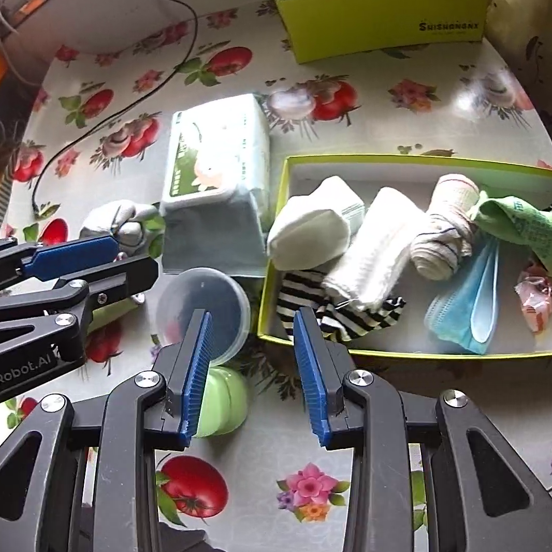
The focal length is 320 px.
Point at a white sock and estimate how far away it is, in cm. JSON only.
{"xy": [310, 228], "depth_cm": 21.0}
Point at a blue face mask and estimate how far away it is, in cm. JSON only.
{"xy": [466, 308], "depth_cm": 18.2}
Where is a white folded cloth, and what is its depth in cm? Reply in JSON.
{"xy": [380, 241], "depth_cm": 21.4}
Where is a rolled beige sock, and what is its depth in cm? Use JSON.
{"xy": [445, 233], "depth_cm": 18.4}
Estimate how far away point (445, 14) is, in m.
0.26
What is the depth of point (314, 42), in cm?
32.8
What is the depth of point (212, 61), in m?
0.41
